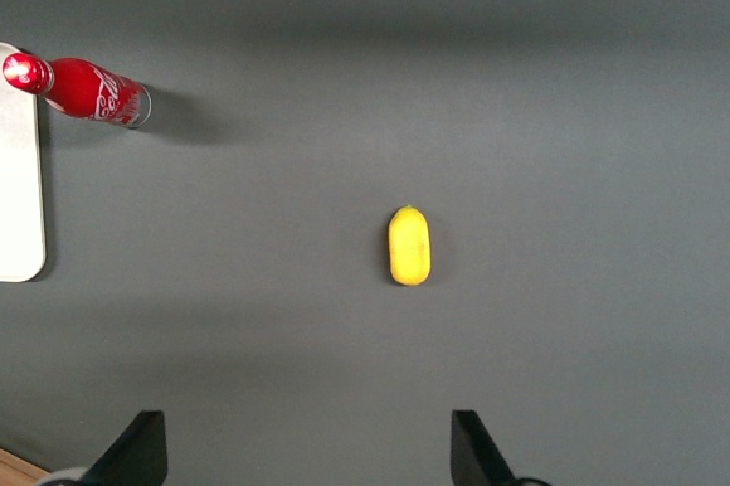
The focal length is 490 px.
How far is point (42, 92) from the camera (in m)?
0.38
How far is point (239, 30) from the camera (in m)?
0.53
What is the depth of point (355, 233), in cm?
56.1
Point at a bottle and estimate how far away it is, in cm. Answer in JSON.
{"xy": [79, 88], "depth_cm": 41.1}
